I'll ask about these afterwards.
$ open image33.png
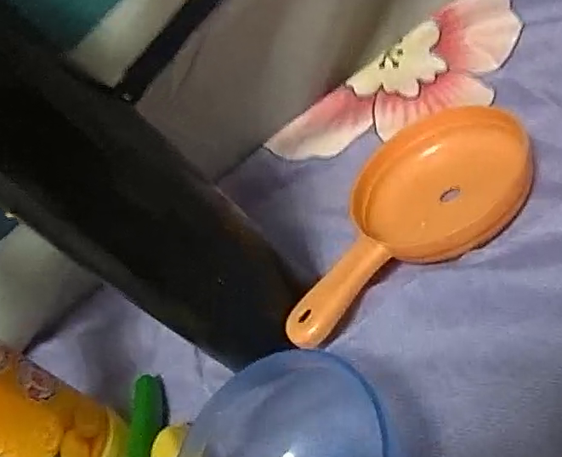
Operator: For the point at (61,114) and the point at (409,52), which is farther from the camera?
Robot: The point at (409,52)
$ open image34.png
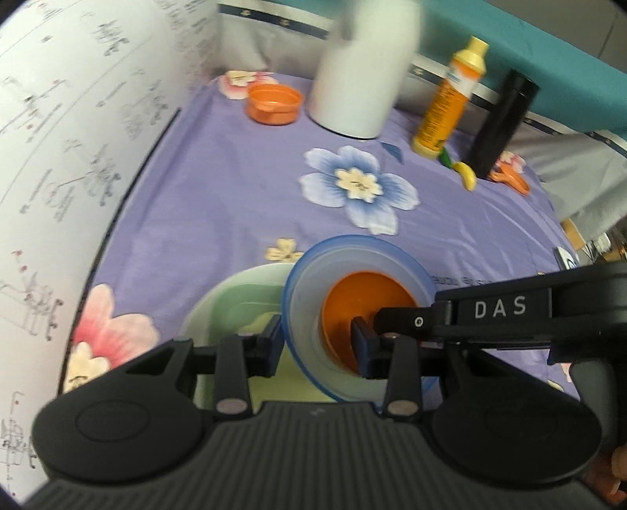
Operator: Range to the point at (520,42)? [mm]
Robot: Around 329 mm
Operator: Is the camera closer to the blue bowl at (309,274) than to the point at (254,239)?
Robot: Yes
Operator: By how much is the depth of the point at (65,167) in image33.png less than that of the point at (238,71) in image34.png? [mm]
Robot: 272 mm
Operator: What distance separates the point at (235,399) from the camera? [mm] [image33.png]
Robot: Around 249 mm
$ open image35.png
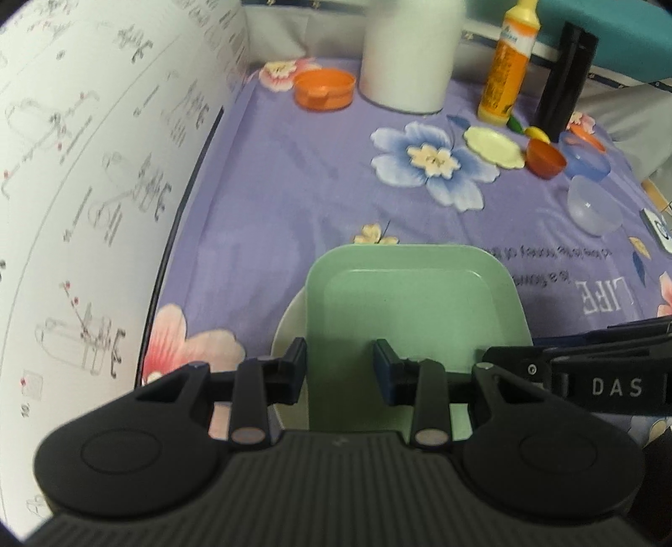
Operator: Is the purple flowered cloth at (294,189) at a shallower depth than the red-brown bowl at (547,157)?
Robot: Yes
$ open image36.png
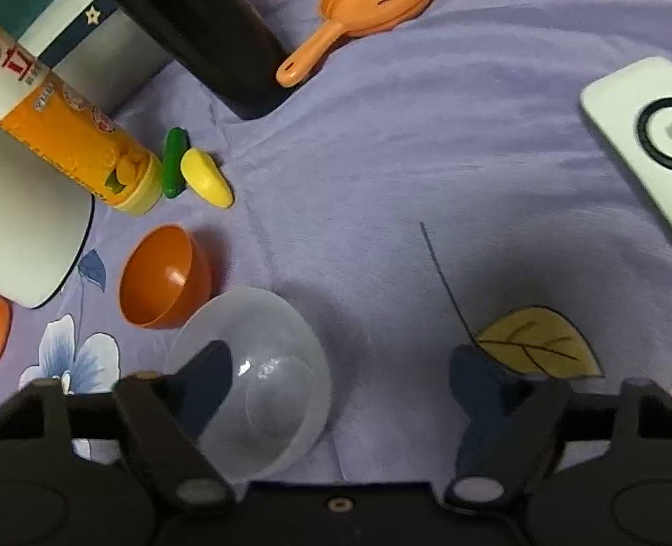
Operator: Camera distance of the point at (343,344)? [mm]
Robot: Around 225 mm
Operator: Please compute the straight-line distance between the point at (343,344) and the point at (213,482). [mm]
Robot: Around 167 mm
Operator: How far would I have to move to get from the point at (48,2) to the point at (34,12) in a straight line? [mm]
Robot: Around 17 mm
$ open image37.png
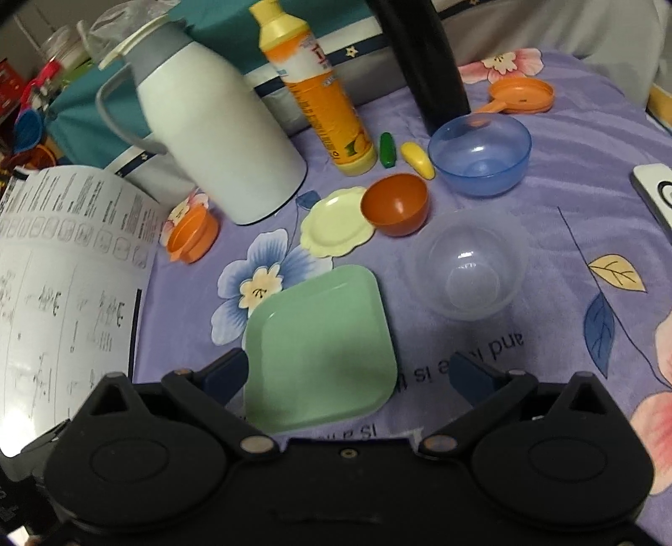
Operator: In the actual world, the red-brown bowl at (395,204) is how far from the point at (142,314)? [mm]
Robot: Around 421 mm
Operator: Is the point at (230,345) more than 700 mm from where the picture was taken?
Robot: No
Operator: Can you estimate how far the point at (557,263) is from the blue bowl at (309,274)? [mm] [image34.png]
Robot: Around 517 mm
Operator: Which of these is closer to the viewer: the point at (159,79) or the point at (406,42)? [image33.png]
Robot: The point at (159,79)
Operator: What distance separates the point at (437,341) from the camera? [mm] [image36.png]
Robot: Around 201 mm
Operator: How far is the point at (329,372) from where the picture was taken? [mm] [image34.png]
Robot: Around 141 mm
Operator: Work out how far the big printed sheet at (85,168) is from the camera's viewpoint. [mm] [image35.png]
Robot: Around 182 mm
